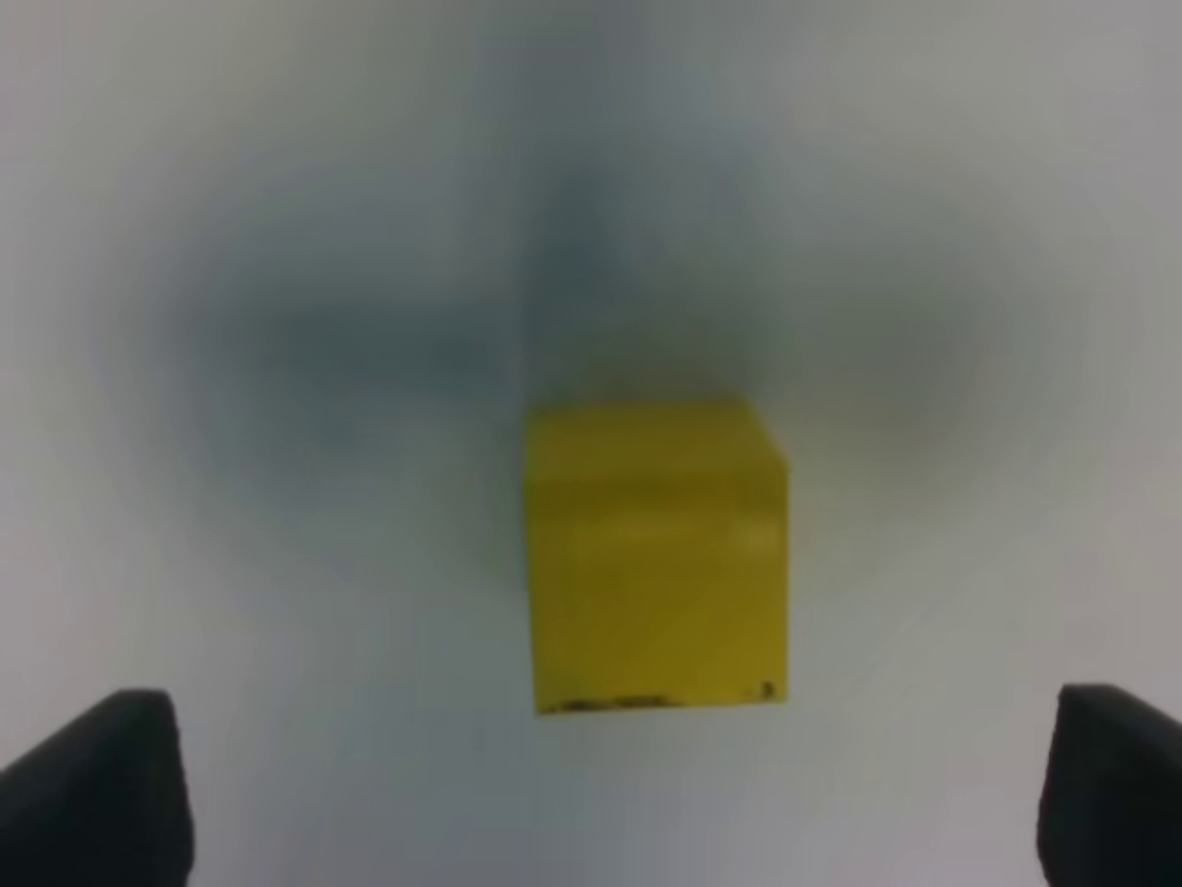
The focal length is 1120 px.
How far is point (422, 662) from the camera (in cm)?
22.1
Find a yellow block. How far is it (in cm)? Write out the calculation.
Location: (654, 499)
Endpoints: (529, 559), (788, 554)
Size in pixels = √((788 - 529)² + (559 - 554)²) = 259 px
Physical size ≈ 3.9 cm
Depth = focal length · physical size / size in pixels = 1120 · 3.9 / 259 = 16.9 cm
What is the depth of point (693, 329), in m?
0.204
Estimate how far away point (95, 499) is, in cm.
21.0
